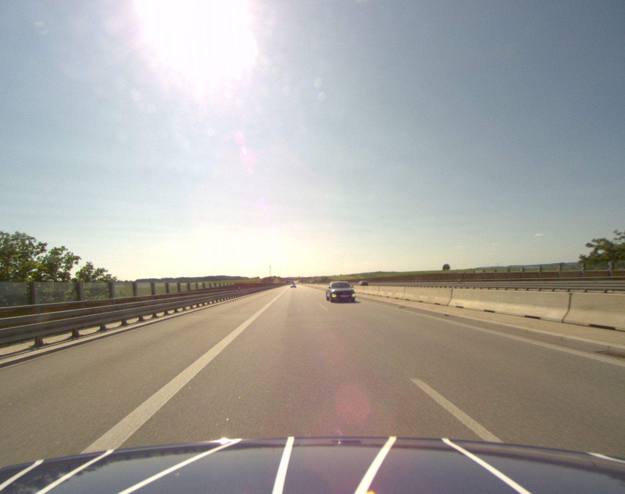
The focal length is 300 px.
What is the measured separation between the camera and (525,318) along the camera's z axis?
9719 millimetres

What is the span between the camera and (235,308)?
20.0 meters

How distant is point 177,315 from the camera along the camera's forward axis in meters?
15.1

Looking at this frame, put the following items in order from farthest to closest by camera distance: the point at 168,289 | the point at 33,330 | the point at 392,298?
the point at 392,298
the point at 168,289
the point at 33,330

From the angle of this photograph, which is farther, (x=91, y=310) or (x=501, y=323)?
(x=91, y=310)

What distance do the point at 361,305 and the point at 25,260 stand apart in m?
20.2

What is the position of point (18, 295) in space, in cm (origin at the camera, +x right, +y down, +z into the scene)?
(-1494, 242, 1403)

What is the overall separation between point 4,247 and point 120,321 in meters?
10.7

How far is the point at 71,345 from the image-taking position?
7722mm

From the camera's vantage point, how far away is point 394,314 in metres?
14.4

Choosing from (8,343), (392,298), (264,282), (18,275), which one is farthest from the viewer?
(264,282)

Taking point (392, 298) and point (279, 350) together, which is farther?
point (392, 298)

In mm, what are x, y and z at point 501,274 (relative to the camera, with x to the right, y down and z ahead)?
(19911, 3158, 33360)

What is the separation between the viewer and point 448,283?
44375 millimetres

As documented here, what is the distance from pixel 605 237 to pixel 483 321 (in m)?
41.0

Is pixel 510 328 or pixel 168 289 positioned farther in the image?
pixel 168 289

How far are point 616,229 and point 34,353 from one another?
5090cm

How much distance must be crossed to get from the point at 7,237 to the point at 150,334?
1210 centimetres

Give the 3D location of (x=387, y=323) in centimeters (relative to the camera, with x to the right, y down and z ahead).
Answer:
(275, 289, 1113)

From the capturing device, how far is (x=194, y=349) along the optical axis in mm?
7482

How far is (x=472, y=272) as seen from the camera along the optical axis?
38846mm

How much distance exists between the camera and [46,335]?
709 cm

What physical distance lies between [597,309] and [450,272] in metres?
38.3
